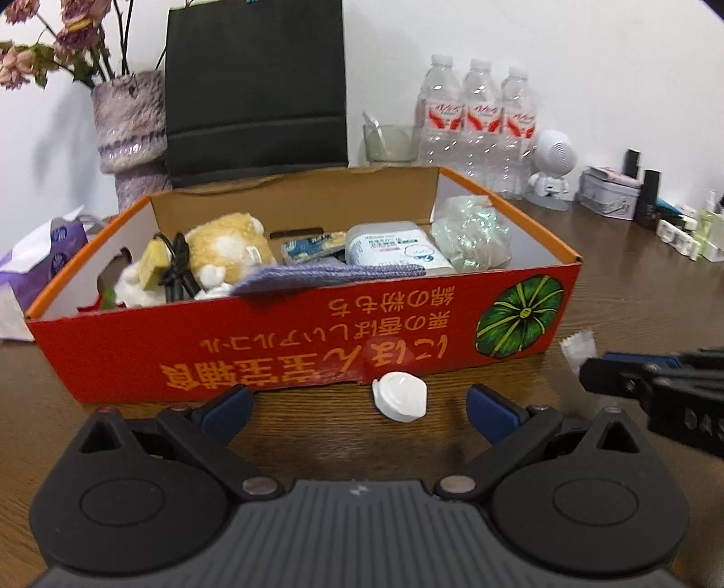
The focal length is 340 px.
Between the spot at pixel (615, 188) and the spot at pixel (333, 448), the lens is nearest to the spot at pixel (333, 448).
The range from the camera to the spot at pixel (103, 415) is 2.9 inches.
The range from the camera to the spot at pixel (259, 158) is 16.0 inches.
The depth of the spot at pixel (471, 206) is 8.9 inches.
